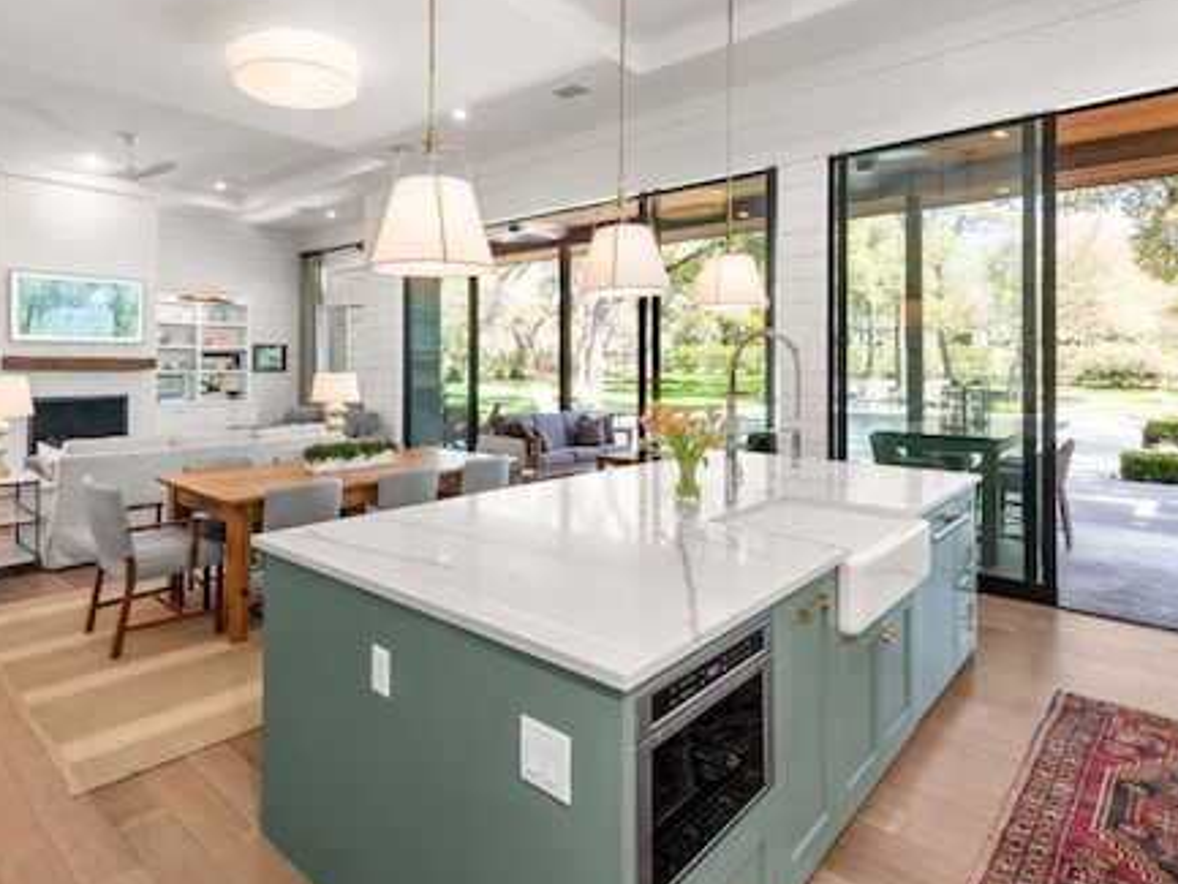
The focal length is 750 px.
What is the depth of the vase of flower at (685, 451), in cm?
248.8
